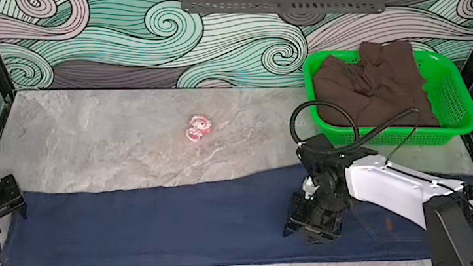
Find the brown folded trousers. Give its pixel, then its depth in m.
(378, 89), 1.157 m
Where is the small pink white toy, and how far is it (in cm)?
(199, 125), 113.4 cm
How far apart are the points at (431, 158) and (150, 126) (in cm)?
67.6
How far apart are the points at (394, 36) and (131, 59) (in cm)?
67.0
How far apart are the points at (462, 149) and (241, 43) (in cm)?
58.9
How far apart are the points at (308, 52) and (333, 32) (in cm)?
8.1
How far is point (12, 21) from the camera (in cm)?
113.7
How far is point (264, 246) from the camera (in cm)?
96.2
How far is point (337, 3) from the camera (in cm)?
94.4
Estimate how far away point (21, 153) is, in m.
1.111
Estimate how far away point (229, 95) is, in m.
1.256
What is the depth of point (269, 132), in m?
1.173
